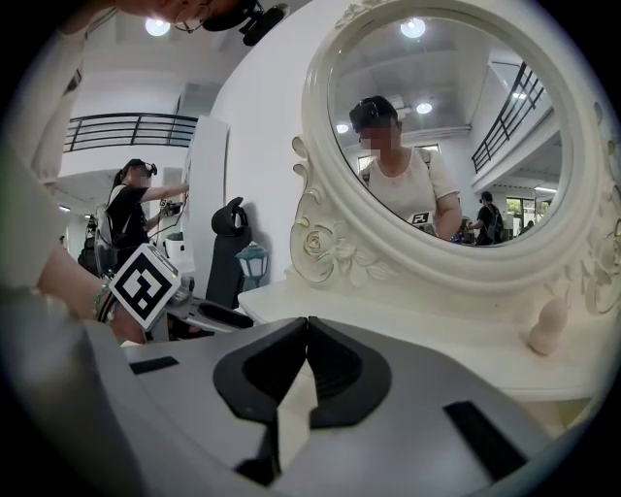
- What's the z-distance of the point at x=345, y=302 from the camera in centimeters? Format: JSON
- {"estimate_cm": 24.1}
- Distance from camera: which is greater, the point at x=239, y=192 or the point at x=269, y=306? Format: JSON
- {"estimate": "point at x=239, y=192"}
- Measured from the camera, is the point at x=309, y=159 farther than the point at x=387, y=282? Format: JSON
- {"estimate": true}
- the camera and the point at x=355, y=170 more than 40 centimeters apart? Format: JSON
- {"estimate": false}
